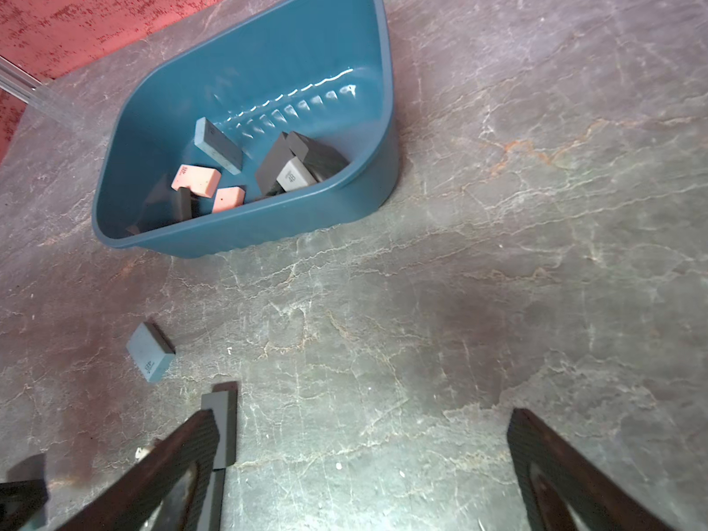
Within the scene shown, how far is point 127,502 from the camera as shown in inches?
2.55

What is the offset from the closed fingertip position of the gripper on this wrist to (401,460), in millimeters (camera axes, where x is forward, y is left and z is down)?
(73, -24, 54)

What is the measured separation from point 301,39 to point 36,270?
406mm

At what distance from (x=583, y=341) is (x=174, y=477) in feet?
0.602

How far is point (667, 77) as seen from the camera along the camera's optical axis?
17.2 centimetres

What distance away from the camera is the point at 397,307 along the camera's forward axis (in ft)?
0.639

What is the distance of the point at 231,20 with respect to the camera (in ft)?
1.233

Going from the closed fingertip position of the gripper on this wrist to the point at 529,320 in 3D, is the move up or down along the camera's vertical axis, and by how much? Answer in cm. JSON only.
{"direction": "up", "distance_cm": 2.0}

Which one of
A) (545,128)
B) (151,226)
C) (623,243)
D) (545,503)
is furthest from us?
(151,226)

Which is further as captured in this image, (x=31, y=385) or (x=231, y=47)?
(x=31, y=385)

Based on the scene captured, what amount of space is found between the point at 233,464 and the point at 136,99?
296mm

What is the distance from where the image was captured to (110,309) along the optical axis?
0.978ft

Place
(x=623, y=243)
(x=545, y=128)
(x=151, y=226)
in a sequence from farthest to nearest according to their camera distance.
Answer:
(x=151, y=226), (x=545, y=128), (x=623, y=243)

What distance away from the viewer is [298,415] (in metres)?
0.199

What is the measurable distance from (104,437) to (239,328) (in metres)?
0.148

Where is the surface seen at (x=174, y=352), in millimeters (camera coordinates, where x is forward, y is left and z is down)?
(253, 150, 67)

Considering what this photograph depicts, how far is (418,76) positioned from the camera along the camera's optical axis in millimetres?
241

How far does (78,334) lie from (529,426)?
39.4 centimetres

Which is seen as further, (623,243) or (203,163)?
(203,163)

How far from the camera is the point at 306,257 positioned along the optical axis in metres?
0.232

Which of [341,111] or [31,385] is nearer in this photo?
[341,111]

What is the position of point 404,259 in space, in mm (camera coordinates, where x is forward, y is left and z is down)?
(202, -35, -4)

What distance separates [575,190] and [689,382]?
103mm

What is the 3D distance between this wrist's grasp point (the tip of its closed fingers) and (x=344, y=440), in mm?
102

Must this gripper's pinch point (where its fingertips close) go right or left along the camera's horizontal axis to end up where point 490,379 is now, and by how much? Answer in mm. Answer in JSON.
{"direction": "right", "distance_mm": 73}

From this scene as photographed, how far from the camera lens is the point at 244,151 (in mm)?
288

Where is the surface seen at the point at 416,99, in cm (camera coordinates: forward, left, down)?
(23.5, -5.0, -12.4)
